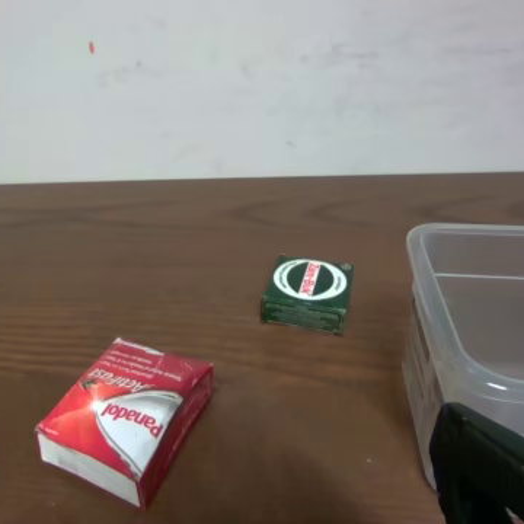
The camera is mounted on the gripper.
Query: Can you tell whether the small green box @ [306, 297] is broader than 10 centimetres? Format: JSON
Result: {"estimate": false}
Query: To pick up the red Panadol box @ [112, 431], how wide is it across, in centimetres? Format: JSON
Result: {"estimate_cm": 7.2}
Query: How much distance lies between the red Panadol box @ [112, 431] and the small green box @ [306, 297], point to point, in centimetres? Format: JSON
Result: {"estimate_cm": 17.3}
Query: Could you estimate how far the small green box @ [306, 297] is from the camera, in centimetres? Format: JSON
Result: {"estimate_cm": 35.1}
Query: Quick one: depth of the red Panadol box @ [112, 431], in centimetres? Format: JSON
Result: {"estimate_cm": 25.2}
